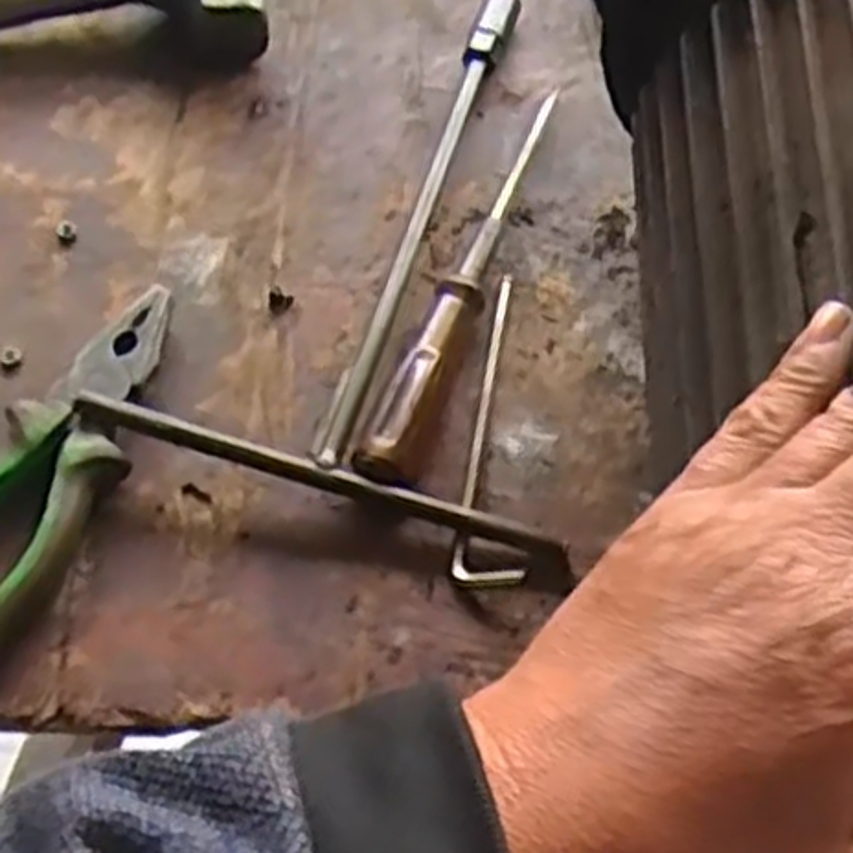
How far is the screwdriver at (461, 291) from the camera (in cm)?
53.9
